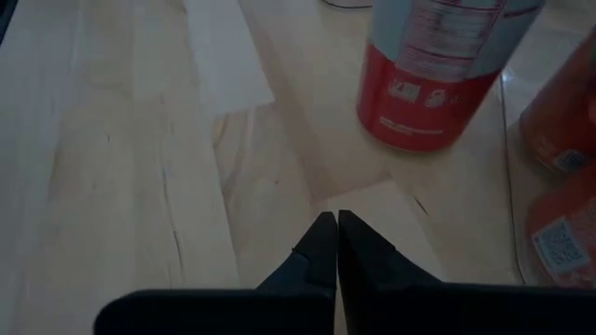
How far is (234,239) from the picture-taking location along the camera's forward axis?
149 millimetres

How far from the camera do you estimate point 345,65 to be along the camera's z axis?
0.724ft

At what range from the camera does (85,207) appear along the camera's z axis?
0.528ft

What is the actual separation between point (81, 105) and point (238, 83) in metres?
0.108

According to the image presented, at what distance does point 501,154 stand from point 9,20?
0.404 meters

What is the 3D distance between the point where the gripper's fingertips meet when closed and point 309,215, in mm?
47

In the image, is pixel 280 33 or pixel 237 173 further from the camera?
pixel 280 33

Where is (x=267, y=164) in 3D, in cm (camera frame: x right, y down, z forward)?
(-2.0, -0.3, 17.4)

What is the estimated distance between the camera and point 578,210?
115 millimetres

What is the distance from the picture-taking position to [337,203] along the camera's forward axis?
0.521 ft

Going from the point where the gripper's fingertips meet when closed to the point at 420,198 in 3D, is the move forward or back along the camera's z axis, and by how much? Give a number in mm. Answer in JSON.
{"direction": "forward", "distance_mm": 50}

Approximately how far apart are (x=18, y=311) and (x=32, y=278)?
0.014m

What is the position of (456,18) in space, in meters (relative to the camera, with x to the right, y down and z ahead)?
(0.057, -0.056, 0.111)

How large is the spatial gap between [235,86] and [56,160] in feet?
0.387

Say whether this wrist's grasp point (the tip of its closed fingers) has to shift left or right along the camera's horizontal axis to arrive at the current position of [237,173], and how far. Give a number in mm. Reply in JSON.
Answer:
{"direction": "left", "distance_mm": 48}

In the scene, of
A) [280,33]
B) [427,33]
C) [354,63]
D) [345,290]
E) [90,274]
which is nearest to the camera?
[345,290]

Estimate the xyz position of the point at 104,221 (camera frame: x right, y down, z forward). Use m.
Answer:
(-0.103, 0.027, 0.156)

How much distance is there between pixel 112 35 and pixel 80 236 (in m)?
0.182

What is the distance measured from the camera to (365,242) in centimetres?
7.7

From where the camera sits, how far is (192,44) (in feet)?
0.788

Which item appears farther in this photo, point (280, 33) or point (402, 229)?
point (280, 33)

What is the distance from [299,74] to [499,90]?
137 mm

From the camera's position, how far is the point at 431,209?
15.5 cm

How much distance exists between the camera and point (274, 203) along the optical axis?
0.160 meters

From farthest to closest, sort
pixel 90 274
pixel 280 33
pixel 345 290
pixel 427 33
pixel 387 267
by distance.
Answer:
pixel 280 33 → pixel 90 274 → pixel 427 33 → pixel 345 290 → pixel 387 267

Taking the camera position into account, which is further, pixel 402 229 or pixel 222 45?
pixel 222 45

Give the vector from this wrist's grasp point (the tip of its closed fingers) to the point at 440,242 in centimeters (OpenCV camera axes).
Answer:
(5.6, 1.7, 3.6)
